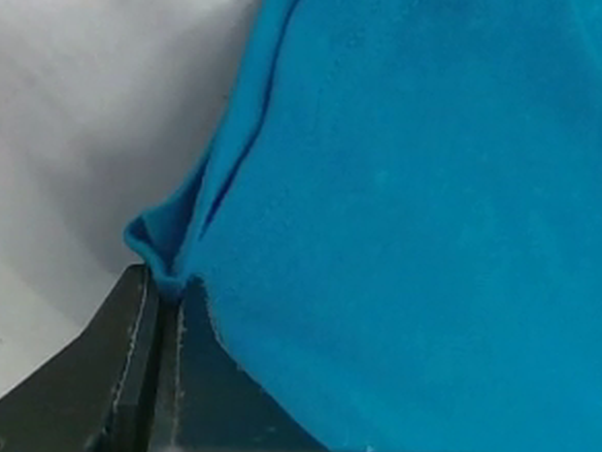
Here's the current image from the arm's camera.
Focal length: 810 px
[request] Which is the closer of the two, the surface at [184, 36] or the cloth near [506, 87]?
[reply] The surface at [184, 36].
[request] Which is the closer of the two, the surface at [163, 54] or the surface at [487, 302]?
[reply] The surface at [163, 54].
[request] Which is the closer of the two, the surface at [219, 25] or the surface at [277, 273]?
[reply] The surface at [219, 25].
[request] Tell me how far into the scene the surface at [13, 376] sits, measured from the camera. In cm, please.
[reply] About 17.8 cm.
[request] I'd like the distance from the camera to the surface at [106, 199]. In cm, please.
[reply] About 16.9 cm.
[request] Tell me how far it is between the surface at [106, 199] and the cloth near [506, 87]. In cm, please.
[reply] About 9.4 cm.
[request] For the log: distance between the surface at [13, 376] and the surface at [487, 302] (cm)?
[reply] About 11.9 cm.
